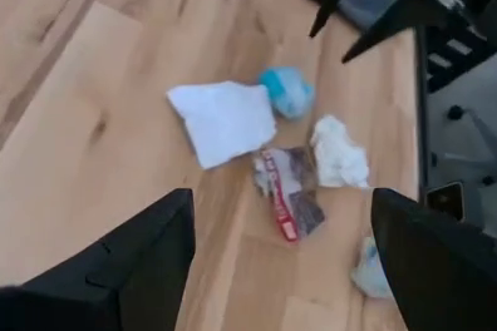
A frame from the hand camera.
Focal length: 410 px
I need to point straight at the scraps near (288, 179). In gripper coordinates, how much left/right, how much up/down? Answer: Right: 2.2 cm; down: 9.7 cm.
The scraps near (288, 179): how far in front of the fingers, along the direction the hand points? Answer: Approx. 21.3 cm.
